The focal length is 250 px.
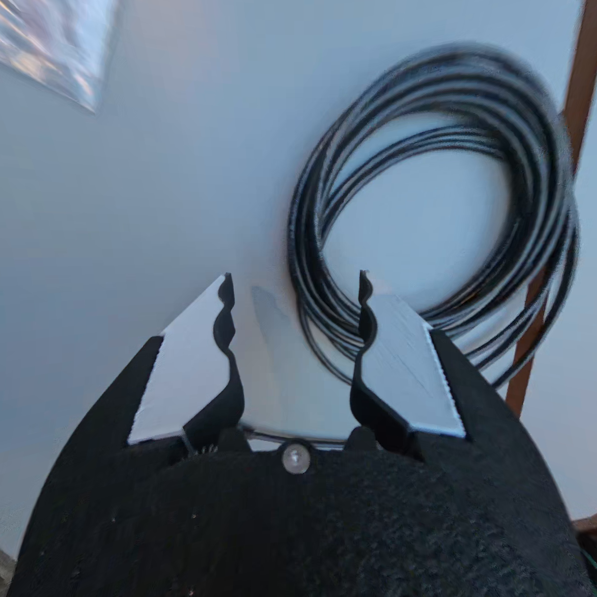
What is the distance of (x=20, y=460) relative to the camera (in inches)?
9.43

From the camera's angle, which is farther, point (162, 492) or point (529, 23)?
point (529, 23)

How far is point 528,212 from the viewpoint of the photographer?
16.9cm

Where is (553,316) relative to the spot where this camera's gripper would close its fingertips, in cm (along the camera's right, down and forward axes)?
(21.9, 3.0, 6.1)

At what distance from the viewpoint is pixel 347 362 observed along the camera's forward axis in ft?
0.733

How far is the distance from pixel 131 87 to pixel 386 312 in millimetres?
185

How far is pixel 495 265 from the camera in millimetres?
190

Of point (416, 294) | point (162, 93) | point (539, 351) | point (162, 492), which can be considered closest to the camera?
point (162, 492)

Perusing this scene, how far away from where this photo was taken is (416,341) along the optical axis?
0.286 feet

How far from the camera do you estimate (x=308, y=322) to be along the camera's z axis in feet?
0.675

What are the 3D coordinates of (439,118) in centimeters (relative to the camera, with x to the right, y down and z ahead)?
(8.9, -11.3, 15.7)

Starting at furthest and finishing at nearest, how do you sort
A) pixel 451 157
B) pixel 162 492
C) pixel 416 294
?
pixel 416 294 → pixel 451 157 → pixel 162 492

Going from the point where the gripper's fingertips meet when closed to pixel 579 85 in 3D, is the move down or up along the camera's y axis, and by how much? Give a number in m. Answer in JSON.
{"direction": "up", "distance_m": 0.119}

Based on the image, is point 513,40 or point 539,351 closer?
point 513,40

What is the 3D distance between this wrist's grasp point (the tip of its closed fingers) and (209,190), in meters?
0.081

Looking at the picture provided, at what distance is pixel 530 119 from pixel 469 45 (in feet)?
0.179

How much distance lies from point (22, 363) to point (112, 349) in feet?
0.236

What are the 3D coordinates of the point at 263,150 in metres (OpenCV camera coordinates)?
(-0.022, -0.093, 0.158)

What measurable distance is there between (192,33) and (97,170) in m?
0.095

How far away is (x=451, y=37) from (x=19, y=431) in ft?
1.445

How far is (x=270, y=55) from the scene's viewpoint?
0.462ft

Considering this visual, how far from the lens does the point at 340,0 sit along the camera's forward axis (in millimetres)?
134

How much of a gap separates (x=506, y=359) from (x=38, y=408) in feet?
1.388

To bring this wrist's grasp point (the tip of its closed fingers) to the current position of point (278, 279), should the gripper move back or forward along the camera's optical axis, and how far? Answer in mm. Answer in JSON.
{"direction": "forward", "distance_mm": 37}

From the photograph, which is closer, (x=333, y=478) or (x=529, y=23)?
(x=333, y=478)

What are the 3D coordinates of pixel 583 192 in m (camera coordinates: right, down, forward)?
(0.205, -0.076, 0.181)

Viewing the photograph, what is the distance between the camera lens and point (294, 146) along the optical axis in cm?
15.8
